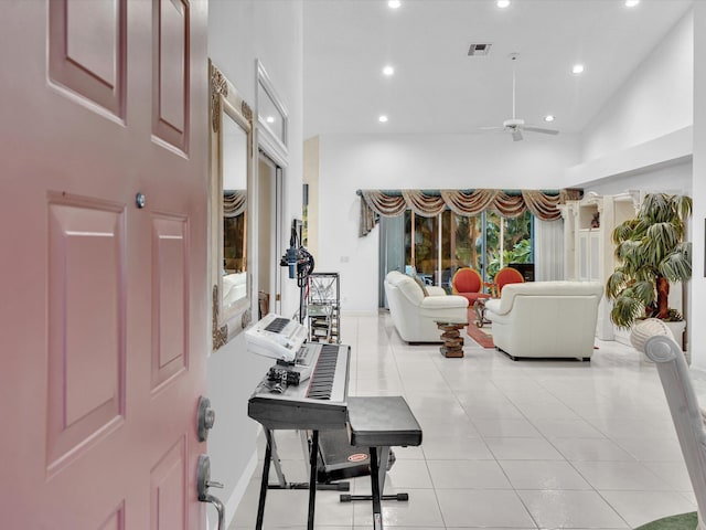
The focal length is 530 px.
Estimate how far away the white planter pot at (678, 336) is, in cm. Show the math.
Edges: (666, 321), (683, 350)
Real size ~ 40.7 cm
Apparent size = sqrt((683 - 666)**2 + (350 - 321)**2) = 34 px
Depth = focal length * real size / apparent size = 530 * 40.7 / 34 = 634.4 cm
